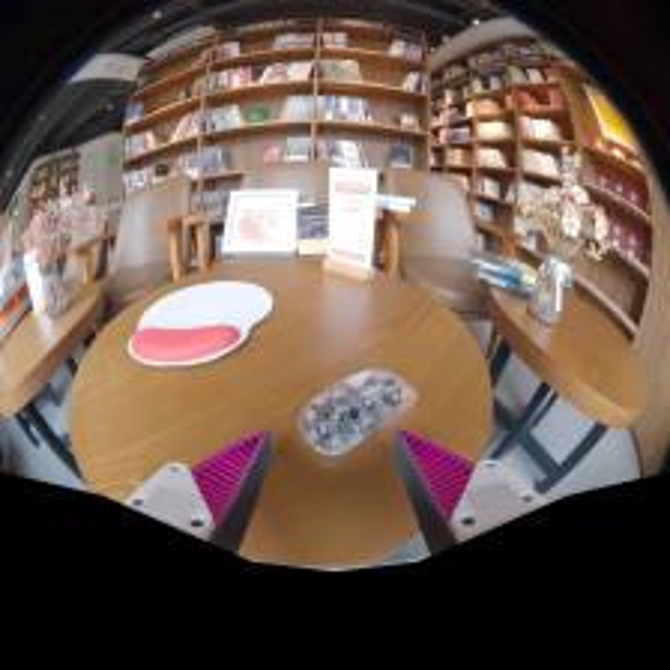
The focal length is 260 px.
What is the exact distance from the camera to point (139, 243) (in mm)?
947

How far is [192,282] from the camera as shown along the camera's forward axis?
0.48m

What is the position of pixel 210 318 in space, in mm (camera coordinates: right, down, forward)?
(-188, -24, 364)

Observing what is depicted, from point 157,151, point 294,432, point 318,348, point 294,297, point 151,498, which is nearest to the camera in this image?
point 151,498

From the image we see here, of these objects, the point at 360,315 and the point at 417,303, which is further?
the point at 417,303

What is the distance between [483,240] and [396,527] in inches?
135.48

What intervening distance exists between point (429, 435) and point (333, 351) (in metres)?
0.15

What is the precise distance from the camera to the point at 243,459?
11.7 centimetres

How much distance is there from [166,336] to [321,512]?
277 millimetres

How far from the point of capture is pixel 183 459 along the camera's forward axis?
176mm

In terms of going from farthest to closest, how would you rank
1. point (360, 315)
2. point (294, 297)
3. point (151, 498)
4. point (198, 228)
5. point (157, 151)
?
1. point (157, 151)
2. point (198, 228)
3. point (294, 297)
4. point (360, 315)
5. point (151, 498)

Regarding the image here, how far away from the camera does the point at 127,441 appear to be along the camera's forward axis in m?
0.17

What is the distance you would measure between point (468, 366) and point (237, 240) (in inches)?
37.57

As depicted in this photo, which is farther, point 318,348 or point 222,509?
point 318,348

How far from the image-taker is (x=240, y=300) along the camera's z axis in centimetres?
41.3

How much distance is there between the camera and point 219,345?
0.29 m

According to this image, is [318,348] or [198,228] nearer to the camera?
[318,348]

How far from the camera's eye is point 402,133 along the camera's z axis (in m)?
1.61

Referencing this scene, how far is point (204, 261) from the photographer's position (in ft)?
2.85

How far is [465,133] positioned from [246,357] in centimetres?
375.4

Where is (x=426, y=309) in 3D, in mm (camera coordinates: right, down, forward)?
(153, -41, 421)

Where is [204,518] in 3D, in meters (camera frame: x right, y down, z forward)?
(-0.045, 0.063, 0.063)

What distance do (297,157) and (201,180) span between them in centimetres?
79.7
